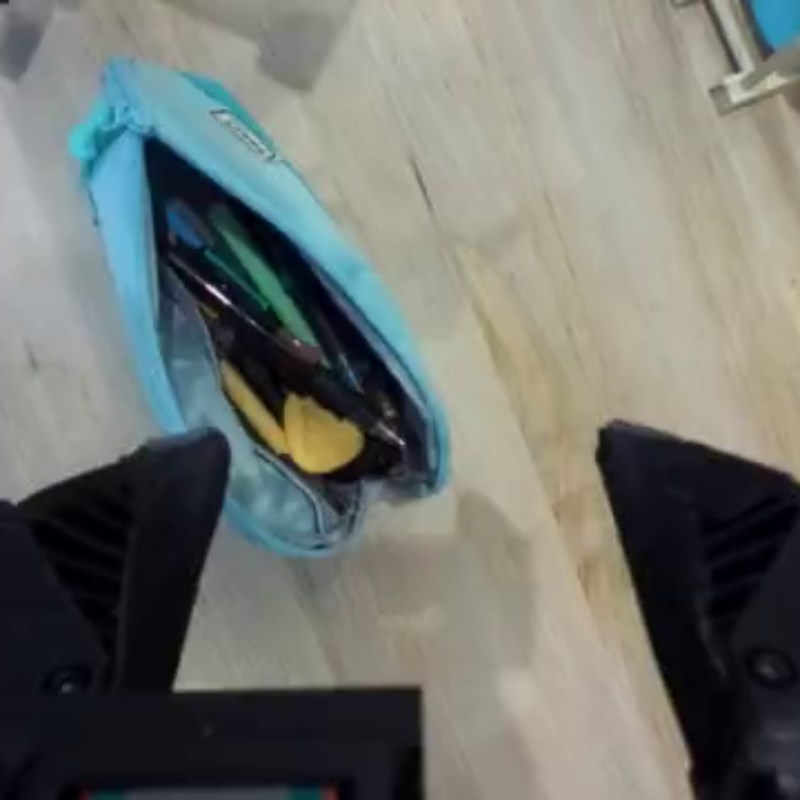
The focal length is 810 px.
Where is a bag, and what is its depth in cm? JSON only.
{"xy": [170, 141], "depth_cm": 30.6}
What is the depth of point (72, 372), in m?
0.38
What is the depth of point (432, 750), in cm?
40.5
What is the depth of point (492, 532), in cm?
42.3
